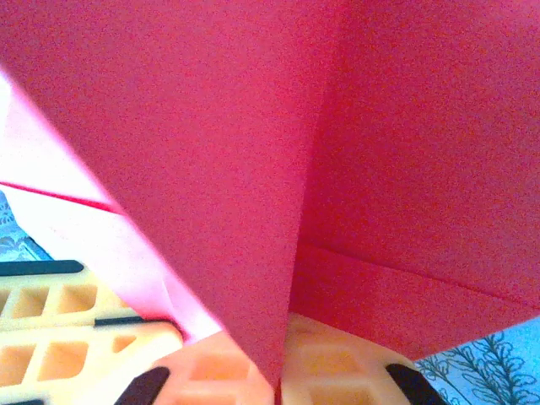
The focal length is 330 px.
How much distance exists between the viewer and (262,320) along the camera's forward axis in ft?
0.218

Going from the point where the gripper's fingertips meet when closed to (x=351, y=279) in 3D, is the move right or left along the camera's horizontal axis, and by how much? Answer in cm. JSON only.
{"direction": "right", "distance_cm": 1.7}

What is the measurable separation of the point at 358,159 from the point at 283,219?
0.062 ft

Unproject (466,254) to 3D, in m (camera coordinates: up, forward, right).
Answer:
(-0.010, 0.063, 0.037)

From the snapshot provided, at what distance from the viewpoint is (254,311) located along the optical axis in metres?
0.064

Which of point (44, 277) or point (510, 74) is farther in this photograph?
point (44, 277)

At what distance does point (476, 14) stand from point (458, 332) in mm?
61

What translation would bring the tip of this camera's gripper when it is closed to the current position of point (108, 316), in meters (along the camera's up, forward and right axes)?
(0.001, 0.004, -0.050)

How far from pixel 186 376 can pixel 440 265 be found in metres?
0.054

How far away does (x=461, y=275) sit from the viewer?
6.5cm

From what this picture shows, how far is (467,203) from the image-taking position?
60 mm

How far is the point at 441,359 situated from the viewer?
0.076 metres

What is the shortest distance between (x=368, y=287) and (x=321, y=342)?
1.6cm

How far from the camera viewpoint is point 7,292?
3.88 inches

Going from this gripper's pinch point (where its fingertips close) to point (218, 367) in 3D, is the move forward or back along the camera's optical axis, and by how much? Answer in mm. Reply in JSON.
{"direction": "back", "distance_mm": 23}

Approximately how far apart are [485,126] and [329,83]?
28mm

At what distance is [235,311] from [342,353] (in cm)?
2.6

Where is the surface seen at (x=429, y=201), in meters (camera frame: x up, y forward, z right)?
(0.000, 0.062, 0.030)

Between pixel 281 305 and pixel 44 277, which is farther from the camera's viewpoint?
pixel 44 277

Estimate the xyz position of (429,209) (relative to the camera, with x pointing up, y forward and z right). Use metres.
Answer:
(-0.001, 0.063, 0.030)

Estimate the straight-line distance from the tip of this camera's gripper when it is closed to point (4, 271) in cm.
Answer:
8.9

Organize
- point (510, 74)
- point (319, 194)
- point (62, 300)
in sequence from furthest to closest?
point (62, 300), point (319, 194), point (510, 74)

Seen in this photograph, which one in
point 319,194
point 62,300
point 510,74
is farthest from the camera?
point 62,300

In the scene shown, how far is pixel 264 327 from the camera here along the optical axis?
0.221 feet

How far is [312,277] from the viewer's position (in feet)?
0.260

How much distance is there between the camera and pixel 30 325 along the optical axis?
0.302 feet

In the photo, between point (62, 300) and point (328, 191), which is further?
point (62, 300)
